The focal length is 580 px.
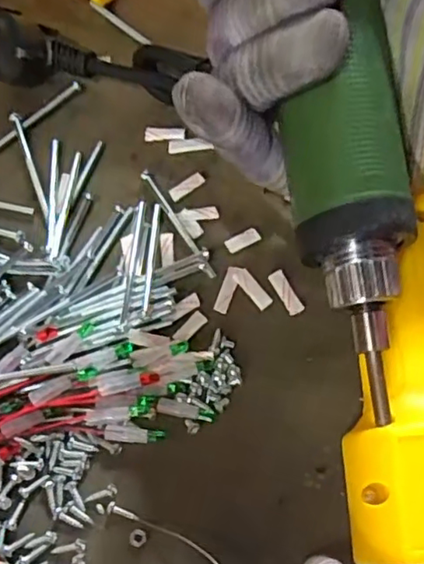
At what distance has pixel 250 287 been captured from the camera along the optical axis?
0.286 m

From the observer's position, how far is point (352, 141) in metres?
0.206

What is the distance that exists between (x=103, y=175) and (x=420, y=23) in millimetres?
173

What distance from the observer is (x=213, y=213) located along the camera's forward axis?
31.0 cm

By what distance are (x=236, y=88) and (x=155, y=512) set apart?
0.538 ft

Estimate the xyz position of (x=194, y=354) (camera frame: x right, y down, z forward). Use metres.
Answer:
(-0.008, 0.035, 0.267)

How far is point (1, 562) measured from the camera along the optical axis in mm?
225

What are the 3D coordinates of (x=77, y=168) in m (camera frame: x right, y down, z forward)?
(-0.070, -0.055, 0.329)

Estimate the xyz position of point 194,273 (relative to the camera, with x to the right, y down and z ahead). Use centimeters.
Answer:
(-0.8, -0.1, 29.0)

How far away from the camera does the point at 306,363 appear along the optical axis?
265 mm

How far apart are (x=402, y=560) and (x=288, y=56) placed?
16.5 cm

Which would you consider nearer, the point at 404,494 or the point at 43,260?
the point at 404,494

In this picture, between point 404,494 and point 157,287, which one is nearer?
point 404,494

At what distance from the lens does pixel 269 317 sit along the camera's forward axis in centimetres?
27.9

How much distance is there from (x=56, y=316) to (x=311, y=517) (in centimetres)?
15.0

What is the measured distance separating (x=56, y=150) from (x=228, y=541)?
223 mm

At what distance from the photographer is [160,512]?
23.4 centimetres

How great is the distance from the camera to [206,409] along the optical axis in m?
0.256

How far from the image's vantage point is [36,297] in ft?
0.944

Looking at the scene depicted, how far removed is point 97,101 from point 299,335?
17.8 centimetres
